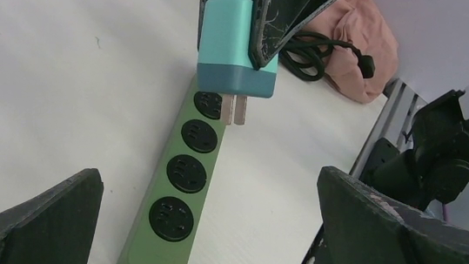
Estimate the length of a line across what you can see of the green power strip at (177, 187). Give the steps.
Real span ≈ 4.7 cm
Endpoints: (153, 177), (204, 198)
Span in the image = sqrt((204 - 153)^2 + (198 - 177)^2) = 55 px
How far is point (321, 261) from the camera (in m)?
0.375
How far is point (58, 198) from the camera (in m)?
0.109
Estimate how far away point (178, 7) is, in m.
0.502
